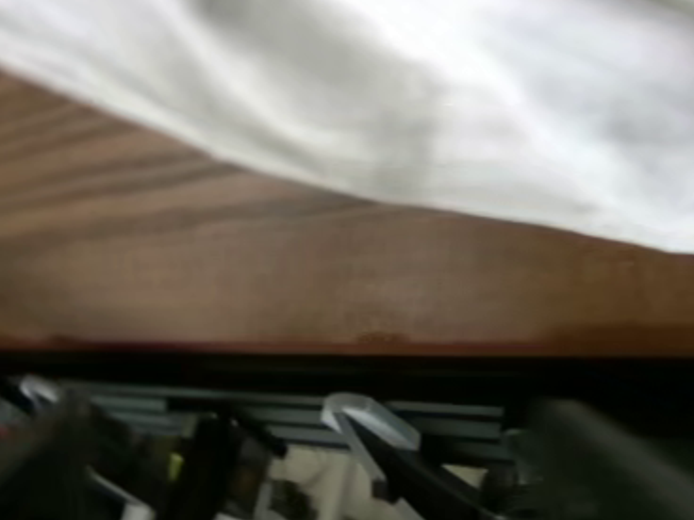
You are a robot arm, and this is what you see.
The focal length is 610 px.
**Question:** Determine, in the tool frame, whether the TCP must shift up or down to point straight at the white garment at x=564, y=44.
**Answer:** up

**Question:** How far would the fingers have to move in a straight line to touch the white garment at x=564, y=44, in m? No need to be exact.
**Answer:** ~0.08 metres

